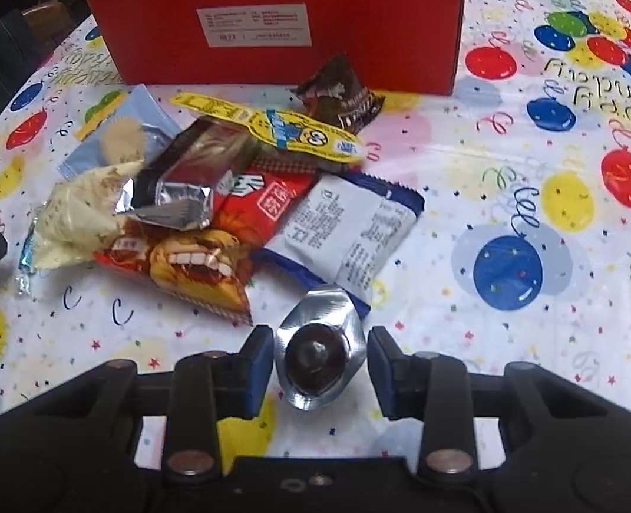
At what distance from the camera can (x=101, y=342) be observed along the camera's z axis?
22.2cm

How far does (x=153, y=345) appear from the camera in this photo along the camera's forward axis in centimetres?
21.9

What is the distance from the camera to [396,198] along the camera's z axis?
0.236m

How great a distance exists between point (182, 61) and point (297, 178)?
15.9cm

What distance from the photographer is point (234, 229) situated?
0.216 meters

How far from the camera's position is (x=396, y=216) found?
0.228 metres

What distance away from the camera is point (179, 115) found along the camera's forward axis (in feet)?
1.036

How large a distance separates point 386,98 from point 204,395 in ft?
0.875

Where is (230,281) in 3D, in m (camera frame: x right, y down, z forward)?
(-0.040, 0.012, 0.205)

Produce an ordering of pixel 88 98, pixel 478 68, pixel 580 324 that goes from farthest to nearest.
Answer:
pixel 88 98 > pixel 478 68 > pixel 580 324

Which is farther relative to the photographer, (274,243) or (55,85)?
(55,85)

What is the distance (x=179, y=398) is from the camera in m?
0.078

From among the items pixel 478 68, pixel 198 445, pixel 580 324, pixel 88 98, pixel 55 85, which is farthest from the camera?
pixel 55 85

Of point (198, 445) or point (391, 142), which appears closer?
point (198, 445)

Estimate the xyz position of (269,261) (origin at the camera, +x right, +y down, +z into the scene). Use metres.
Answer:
(-0.024, 0.003, 0.225)

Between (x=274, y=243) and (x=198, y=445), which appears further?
(x=274, y=243)

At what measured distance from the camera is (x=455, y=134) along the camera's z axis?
10.63 inches

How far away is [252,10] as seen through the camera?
260mm

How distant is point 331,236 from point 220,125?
100 mm

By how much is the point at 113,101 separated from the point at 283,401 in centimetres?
26.4

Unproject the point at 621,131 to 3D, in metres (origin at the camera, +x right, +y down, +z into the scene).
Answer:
(0.226, -0.089, 0.256)

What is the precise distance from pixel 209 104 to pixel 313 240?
4.24 inches

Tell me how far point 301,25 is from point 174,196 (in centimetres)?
15.4
